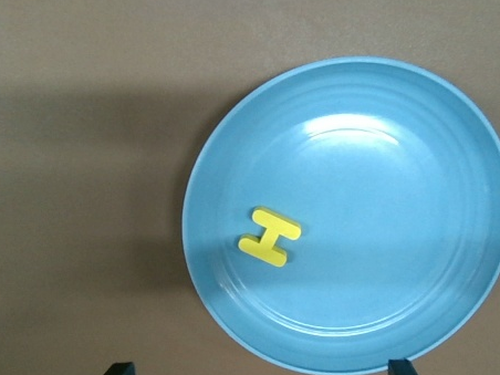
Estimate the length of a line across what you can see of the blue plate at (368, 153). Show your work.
Physical span ≈ 19.5 cm
Edges: (348, 58), (348, 374)
Apparent span = 374 − 58 = 316 px
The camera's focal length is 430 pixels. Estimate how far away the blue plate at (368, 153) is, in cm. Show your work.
Depth = focal length × physical span ÷ apparent span = 430 × 19.5 ÷ 316 = 26.5 cm
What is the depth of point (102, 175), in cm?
25.5
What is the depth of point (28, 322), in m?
0.277
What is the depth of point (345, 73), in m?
0.234
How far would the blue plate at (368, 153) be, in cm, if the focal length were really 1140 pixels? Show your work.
Depth = focal length × physical span ÷ apparent span = 1140 × 19.5 ÷ 316 = 70.3 cm
